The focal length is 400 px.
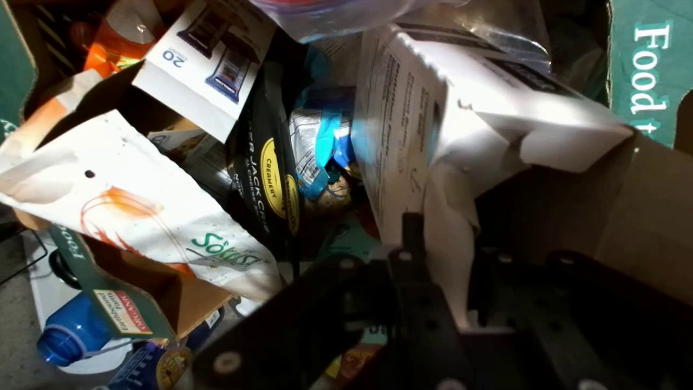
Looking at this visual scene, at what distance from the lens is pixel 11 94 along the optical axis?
1.229ft

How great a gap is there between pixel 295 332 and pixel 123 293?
0.444 metres

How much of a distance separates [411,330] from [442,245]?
0.168ft

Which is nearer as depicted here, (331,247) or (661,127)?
(661,127)

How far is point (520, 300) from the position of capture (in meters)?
0.098

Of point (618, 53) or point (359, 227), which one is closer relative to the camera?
point (618, 53)

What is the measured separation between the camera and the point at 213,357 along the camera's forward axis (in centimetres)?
8.5

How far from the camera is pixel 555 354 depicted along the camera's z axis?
0.254 ft

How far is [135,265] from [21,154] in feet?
0.682

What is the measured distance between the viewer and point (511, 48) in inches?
12.19

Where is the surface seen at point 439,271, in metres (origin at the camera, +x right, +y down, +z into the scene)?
(0.030, 0.025, 0.131)

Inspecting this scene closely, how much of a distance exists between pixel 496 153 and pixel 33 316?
1084mm

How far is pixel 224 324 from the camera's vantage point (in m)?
0.841

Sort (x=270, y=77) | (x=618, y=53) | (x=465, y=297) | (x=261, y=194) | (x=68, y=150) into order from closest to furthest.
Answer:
(x=465, y=297)
(x=618, y=53)
(x=68, y=150)
(x=270, y=77)
(x=261, y=194)

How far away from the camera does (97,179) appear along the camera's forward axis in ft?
1.066

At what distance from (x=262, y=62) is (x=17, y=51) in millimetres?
214

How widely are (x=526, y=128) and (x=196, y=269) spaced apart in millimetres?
417

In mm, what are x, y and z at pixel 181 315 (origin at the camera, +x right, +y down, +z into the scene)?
(-221, 157, 521)

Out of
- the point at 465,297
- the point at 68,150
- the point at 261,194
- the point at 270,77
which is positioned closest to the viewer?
the point at 465,297

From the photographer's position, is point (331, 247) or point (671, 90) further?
point (331, 247)

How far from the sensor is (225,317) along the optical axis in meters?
0.853

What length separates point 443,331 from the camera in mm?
86

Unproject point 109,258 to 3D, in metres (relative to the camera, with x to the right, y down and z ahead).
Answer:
(-0.280, 0.073, 0.464)
